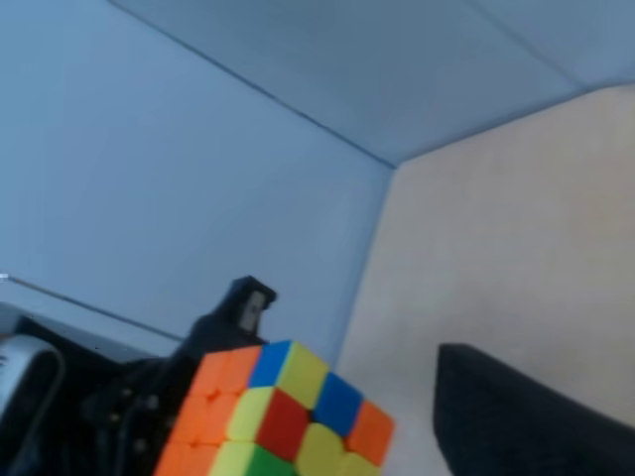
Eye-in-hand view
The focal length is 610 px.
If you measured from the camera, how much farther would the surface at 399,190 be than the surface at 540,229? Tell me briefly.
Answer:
My estimate is 26.3 centimeters.
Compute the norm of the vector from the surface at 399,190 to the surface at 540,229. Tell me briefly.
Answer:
About 28.1 centimeters apart.
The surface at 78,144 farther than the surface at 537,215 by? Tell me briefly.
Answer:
14.9 centimeters farther.
